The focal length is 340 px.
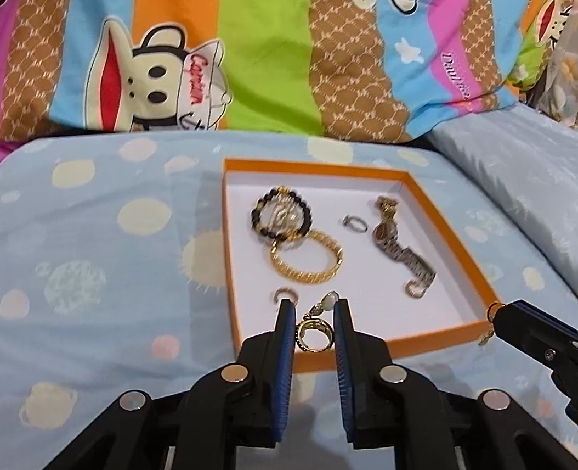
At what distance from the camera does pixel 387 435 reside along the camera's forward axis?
0.220 ft

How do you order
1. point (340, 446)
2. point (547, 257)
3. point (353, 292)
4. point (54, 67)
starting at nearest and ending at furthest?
point (340, 446), point (353, 292), point (547, 257), point (54, 67)

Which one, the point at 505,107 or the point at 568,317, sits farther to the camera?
the point at 505,107

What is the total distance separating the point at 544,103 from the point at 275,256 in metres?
1.196

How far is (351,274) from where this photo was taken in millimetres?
276

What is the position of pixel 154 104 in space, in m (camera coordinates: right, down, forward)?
(-0.183, -0.172, 0.403)

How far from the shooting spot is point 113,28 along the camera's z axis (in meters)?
0.343

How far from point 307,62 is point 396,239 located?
0.331 m

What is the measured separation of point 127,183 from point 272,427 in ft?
0.993

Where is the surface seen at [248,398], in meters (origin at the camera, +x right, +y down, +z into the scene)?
(-0.010, 0.040, 0.075)

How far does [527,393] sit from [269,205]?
287 mm

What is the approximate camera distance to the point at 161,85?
39.9cm

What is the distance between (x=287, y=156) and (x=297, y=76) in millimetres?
171

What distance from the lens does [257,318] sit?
22.9cm

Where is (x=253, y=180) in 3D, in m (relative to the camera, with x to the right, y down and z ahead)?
(-0.036, -0.054, 0.337)

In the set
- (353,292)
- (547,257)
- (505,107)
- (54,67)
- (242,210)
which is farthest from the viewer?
(505,107)

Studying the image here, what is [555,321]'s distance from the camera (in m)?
0.124

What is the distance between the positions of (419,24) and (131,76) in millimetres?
541

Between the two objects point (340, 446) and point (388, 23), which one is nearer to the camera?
point (340, 446)

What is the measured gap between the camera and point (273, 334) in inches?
3.94

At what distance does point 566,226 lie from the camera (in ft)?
1.141

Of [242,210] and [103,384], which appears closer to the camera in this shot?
[103,384]

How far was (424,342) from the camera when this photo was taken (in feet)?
0.687
